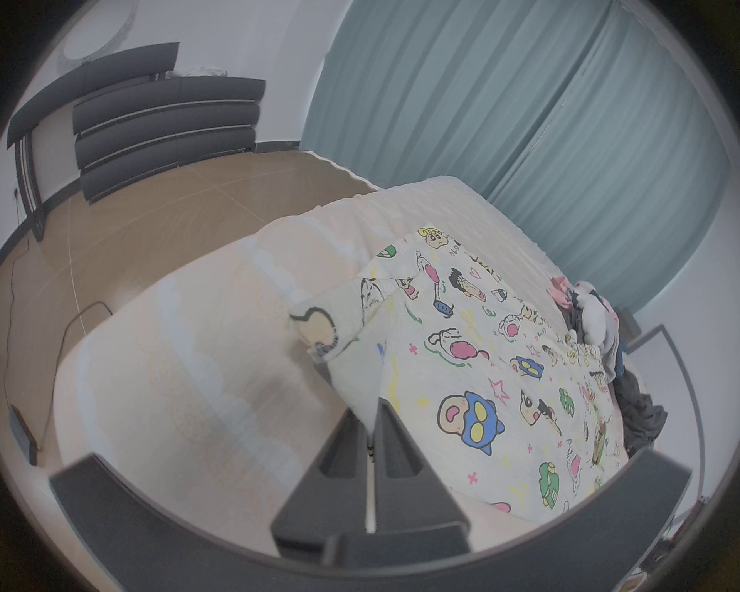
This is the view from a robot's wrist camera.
Which is more close to camera, the point at (211, 162) or the point at (314, 166)? The point at (211, 162)
Tell me the distance from the camera to the point at (507, 176). I need it in millimetres. 1010mm
delta depth the point at (328, 131) vs the point at (317, 404) in millimetres? 1284mm
Of the point at (244, 214) and the point at (186, 291), which sits deeper in the scene? The point at (244, 214)
Find the real distance, not the image one, between the point at (317, 404) and the point at (186, 291). I need it in millimetres. 117mm
